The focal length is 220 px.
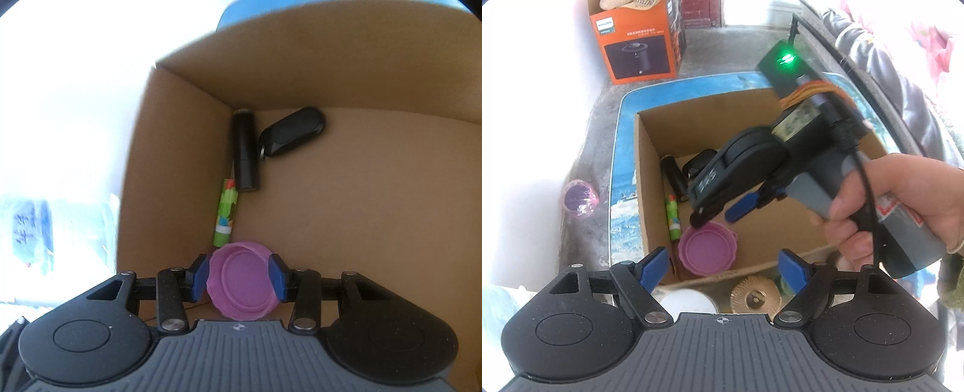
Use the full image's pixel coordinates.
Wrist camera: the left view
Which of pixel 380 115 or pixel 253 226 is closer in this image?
pixel 380 115

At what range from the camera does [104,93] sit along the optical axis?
0.48 metres

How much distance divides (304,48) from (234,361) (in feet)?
0.46

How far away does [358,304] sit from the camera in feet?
0.20

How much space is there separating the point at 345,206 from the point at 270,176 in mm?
69

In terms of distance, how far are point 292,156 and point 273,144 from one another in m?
0.02

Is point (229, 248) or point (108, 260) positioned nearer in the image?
point (229, 248)

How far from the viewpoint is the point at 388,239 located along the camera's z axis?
13.7 centimetres

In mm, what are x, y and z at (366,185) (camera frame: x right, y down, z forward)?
(96, -15, 149)

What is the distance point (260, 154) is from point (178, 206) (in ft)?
0.27

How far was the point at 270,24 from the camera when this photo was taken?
8.4cm

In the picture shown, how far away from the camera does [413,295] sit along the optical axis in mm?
120

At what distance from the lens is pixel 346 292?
0.231 ft

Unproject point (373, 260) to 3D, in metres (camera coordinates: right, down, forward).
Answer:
(0.100, 0.040, 0.142)

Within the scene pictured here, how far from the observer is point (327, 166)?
0.17 metres

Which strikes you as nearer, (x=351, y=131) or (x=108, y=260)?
(x=351, y=131)

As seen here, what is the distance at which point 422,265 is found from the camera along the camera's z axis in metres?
0.12
